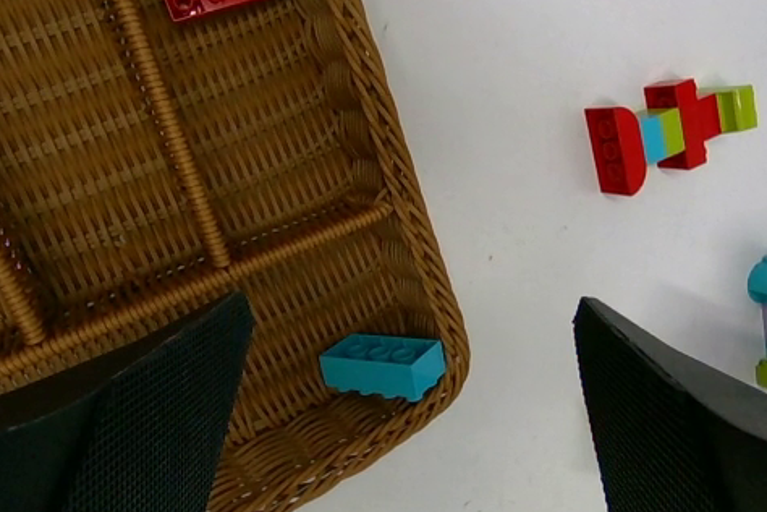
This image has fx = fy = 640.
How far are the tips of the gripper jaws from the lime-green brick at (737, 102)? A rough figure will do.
Distance from the claw tips to the lime-green brick at (737, 102) is estimated at 15 inches.
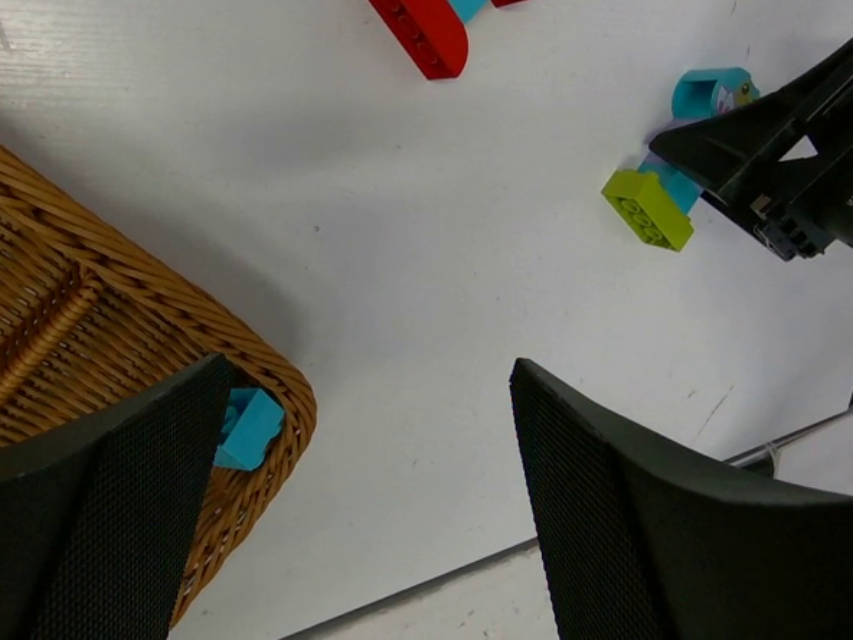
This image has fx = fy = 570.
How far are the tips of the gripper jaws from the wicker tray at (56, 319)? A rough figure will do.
Distance from the claw tips to the wicker tray at (56, 319) is estimated at 5 inches.
